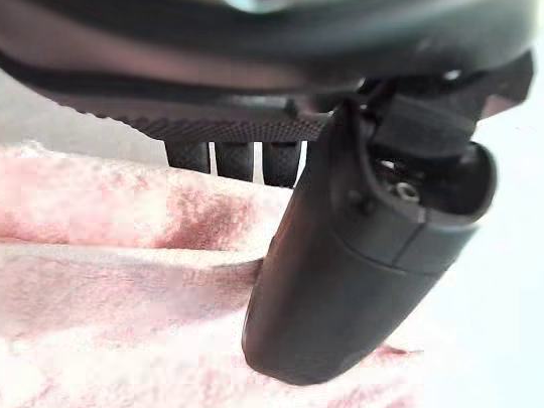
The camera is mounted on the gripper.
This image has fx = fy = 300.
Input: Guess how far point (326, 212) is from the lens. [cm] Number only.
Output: 6.1
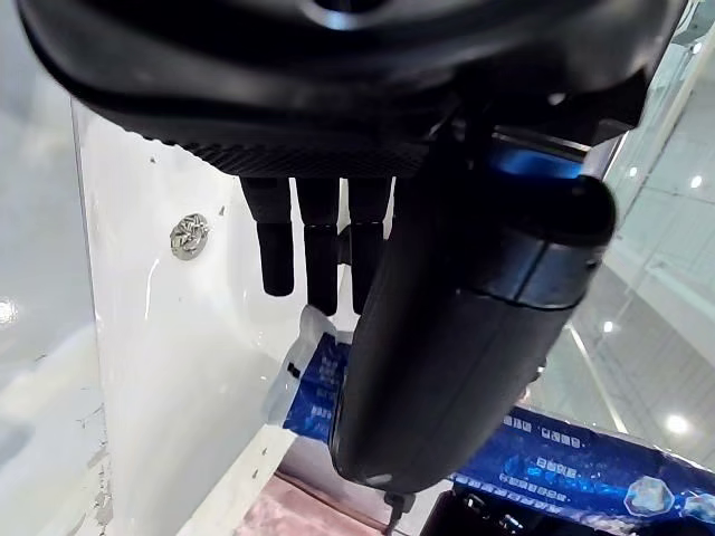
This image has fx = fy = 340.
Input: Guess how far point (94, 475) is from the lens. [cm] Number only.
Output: 21.0
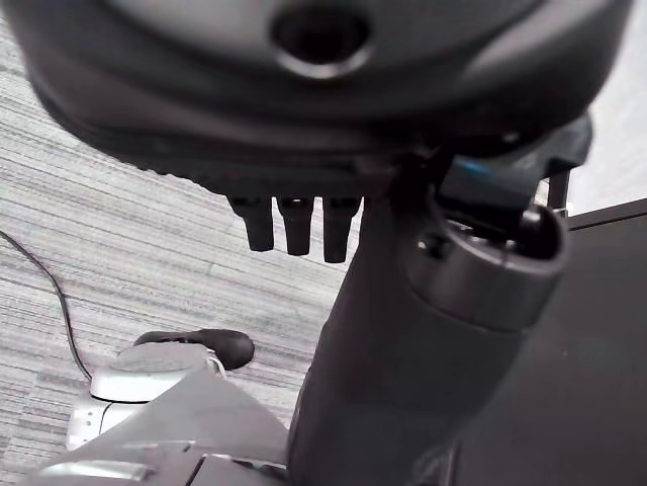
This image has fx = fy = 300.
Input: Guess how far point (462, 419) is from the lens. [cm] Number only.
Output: 6.8
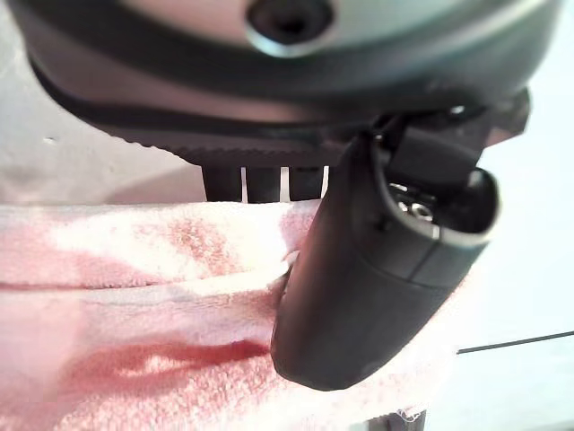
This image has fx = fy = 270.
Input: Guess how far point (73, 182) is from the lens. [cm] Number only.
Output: 17.3
